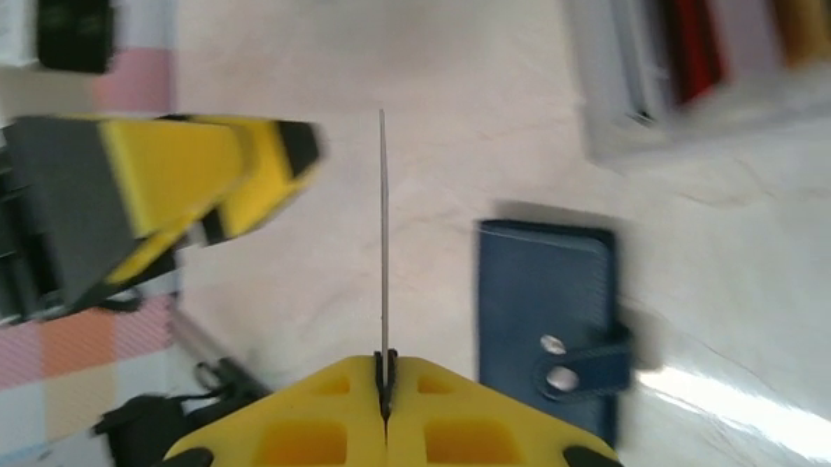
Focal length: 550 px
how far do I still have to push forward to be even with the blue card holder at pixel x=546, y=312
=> Around 13.6 cm.
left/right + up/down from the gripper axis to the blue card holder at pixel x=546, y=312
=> 7.7 cm to the right, then 9.6 cm down.
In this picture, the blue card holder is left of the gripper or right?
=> Right.
